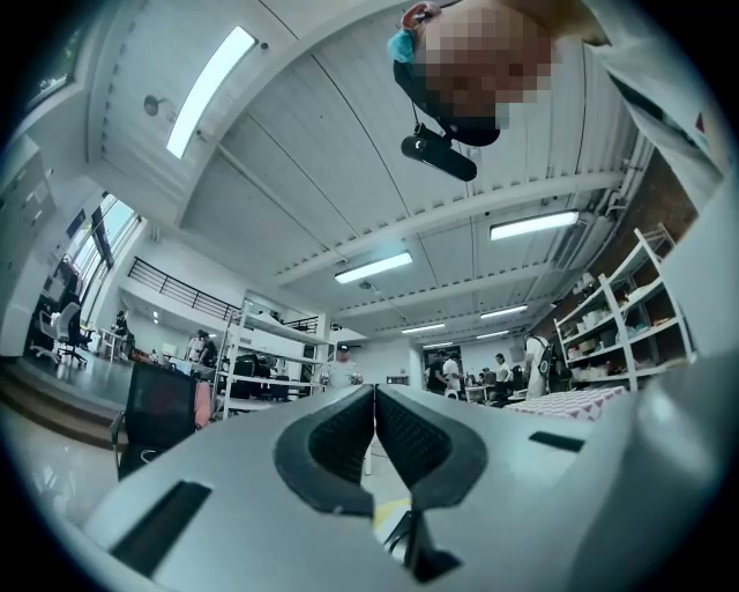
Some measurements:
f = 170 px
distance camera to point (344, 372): 2.47 m
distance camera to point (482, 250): 2.51 m
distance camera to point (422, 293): 3.71 m
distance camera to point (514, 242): 2.27 m
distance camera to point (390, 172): 1.53 m
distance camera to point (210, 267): 5.37 m
